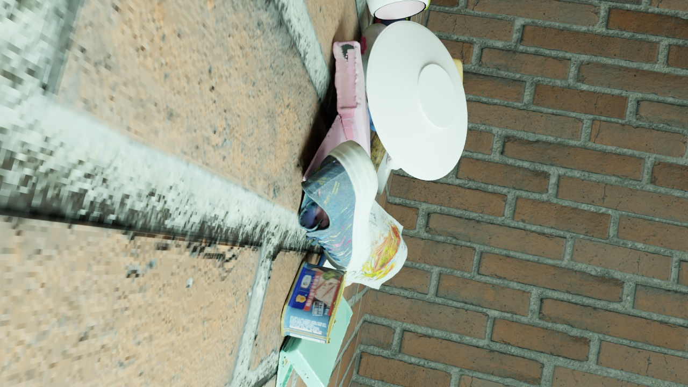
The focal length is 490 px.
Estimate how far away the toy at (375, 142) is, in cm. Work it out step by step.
Opposite edges: (376, 22), (374, 167)
Actual span across the line of sight ≈ 21.8 cm
Span in the image = √((376 − 374)² + (167 − 22)²) = 145 px
Depth = focal length × actual span / span in the image = 490 × 21.8 / 145 = 73.7 cm
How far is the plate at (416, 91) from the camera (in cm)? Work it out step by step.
Opposite edges: (401, 21), (433, 180)
Actual span across the line of sight ≈ 23.0 cm
Span in the image = √((433 − 401)² + (180 − 21)²) = 162 px
Depth = focal length × actual span / span in the image = 490 × 23.0 / 162 = 69.6 cm
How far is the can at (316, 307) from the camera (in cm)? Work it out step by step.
Opposite edges: (322, 266), (302, 339)
Actual span across the line of sight ≈ 9.3 cm
Span in the image = √((322 − 302)² + (339 − 266)²) = 76 px
Depth = focal length × actual span / span in the image = 490 × 9.3 / 76 = 60.0 cm
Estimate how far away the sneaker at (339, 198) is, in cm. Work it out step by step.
Opposite edges: (350, 140), (334, 267)
Actual span across the line of sight ≈ 15.0 cm
Span in the image = √((350 − 334)² + (267 − 140)²) = 128 px
Depth = focal length × actual span / span in the image = 490 × 15.0 / 128 = 57.4 cm
